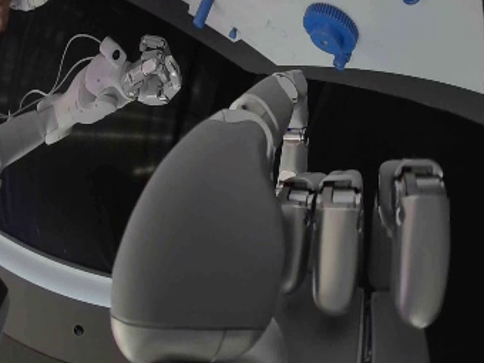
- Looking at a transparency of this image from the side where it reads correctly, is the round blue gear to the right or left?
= right
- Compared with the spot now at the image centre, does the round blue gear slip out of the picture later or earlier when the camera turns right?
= later
